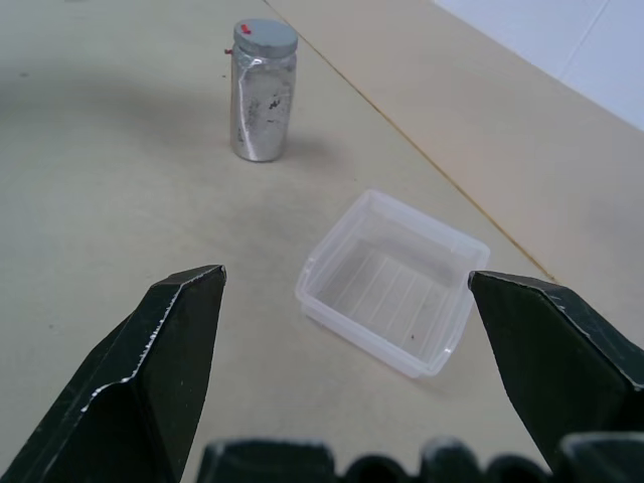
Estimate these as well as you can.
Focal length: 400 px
From the camera's point of view, is point column 193, row 373 or point column 306, row 329 farther away? Answer: point column 306, row 329
Judge whether point column 384, row 112 lies more than 1000 mm away from the camera. (Y/N) Answer: N
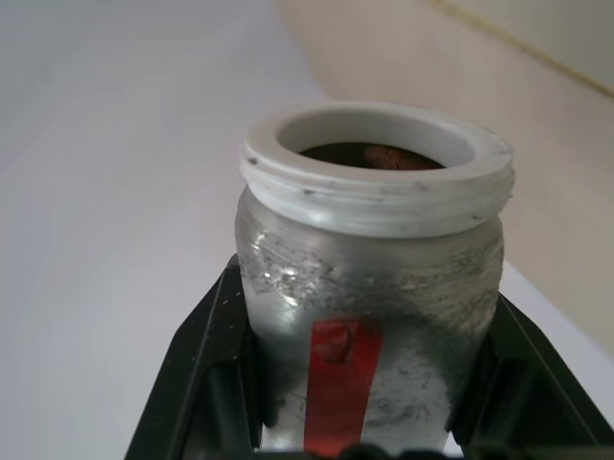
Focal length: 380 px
Judge whether point column 385, row 437 lies more than 47 mm away from the camera. (Y/N) Answer: Y
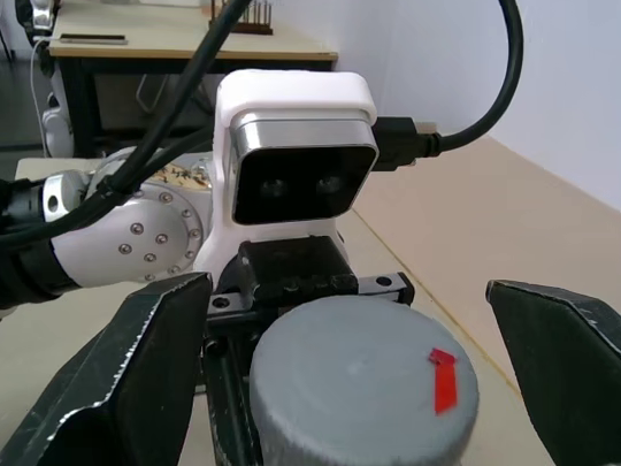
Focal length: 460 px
Judge whether point column 367, row 90 lies more than 60 mm away from the camera. (Y/N) Answer: Y
